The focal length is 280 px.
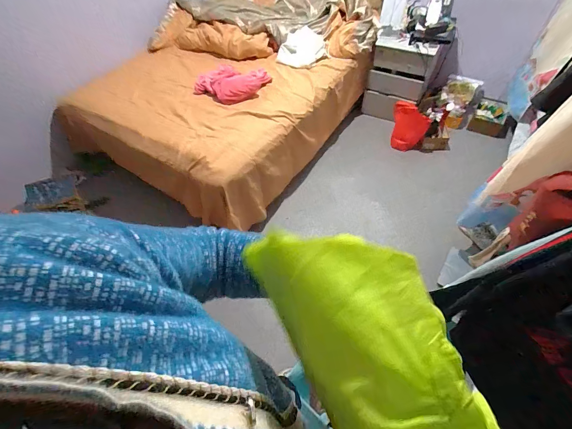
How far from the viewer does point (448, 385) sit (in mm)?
229

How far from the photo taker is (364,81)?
1.88 m

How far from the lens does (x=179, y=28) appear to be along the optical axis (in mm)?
1964

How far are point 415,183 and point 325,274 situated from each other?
175.8 cm

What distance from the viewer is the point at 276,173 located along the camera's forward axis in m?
1.52

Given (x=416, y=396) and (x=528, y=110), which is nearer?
(x=416, y=396)

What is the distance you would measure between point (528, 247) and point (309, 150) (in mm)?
1168

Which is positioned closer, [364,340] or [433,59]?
[364,340]

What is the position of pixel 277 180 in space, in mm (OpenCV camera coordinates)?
(-48, -189, 1560)

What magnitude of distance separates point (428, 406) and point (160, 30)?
8.118ft

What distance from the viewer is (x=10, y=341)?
159 millimetres

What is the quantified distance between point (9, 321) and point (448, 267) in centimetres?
164.1

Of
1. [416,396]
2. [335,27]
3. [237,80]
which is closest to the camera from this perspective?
[416,396]

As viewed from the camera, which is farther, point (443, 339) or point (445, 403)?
point (443, 339)

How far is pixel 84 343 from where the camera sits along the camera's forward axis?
0.18 meters

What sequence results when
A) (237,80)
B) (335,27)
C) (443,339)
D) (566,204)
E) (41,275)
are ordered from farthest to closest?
1. (335,27)
2. (237,80)
3. (566,204)
4. (443,339)
5. (41,275)

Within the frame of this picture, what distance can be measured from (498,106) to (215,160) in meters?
1.92

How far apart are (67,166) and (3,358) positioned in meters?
2.15

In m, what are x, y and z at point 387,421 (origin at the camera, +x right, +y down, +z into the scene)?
(0.075, 0.154, 0.212)

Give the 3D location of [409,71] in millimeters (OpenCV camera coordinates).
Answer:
(791, -915, 1822)

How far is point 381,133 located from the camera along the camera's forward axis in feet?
6.48

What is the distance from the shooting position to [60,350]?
171mm

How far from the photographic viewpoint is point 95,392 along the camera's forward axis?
16.0 cm
